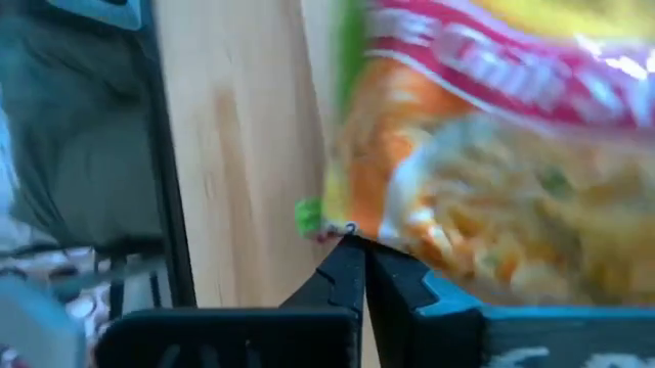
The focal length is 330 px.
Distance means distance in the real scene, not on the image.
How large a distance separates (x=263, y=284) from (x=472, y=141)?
108 mm

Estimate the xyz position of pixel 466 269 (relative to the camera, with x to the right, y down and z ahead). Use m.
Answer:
(0.034, 0.022, 0.084)

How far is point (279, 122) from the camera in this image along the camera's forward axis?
0.457ft

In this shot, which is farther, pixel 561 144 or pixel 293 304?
pixel 561 144

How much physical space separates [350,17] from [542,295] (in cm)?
10.5

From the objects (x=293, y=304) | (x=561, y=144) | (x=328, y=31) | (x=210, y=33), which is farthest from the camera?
(x=210, y=33)

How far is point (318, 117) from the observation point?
0.425 feet

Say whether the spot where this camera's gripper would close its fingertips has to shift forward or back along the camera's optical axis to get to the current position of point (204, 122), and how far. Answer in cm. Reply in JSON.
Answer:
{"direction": "forward", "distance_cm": 5.4}

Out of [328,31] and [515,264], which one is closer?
[515,264]

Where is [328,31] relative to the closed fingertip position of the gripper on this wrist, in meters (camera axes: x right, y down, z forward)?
(-0.012, -0.077, 0.016)

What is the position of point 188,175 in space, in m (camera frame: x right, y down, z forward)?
(-0.074, -0.005, 0.171)

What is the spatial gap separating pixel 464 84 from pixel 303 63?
0.066 m

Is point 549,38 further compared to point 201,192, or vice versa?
point 201,192

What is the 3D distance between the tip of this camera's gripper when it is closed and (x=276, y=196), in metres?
0.050

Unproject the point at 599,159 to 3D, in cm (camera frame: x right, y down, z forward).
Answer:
(6.5, -0.6, 8.1)

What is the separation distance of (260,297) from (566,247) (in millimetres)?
120

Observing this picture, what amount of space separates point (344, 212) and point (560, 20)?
75 mm

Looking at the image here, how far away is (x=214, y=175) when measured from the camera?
0.530ft

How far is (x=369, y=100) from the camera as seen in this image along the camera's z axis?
0.098m

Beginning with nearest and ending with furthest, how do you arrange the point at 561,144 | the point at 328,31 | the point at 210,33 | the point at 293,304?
the point at 293,304
the point at 561,144
the point at 328,31
the point at 210,33

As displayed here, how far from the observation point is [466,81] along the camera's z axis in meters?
0.091

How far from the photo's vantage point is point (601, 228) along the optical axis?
8.1 cm

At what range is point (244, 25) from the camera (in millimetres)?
146

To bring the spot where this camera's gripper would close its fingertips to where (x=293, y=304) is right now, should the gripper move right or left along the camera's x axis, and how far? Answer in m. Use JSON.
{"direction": "left", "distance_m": 0.018}

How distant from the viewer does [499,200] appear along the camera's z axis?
8.7 cm

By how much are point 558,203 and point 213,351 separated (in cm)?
8.6

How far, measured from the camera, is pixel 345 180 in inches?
3.84
